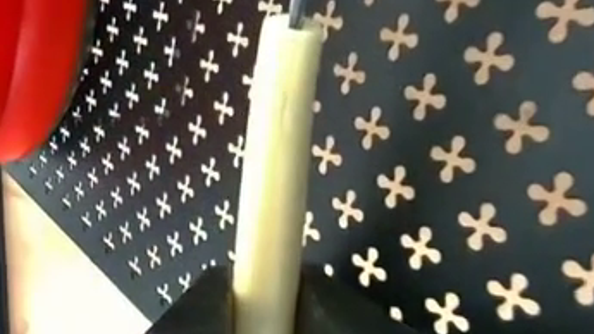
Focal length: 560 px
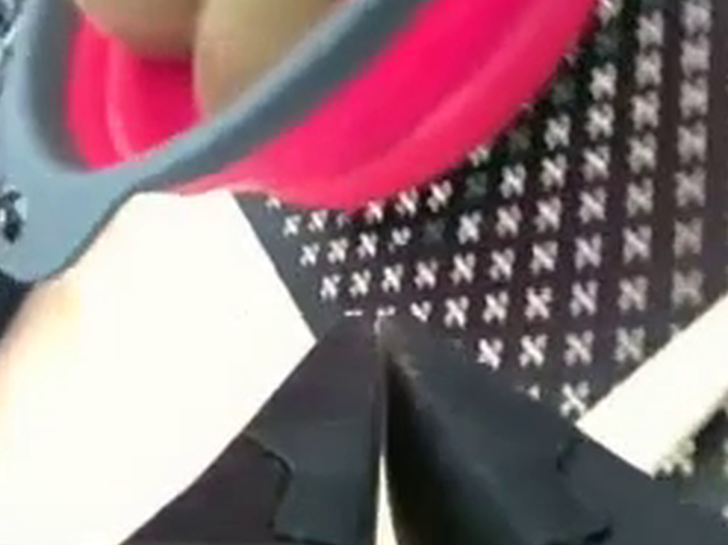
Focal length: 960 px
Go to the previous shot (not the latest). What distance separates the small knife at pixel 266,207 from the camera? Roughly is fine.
9 cm
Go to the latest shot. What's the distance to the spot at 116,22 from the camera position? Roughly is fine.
26 cm
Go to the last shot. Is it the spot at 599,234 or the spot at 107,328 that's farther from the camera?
the spot at 107,328
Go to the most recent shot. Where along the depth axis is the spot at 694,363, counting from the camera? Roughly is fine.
18 cm
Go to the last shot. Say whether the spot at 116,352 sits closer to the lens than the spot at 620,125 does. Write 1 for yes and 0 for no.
0
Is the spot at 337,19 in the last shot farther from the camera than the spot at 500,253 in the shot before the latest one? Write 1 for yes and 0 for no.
1
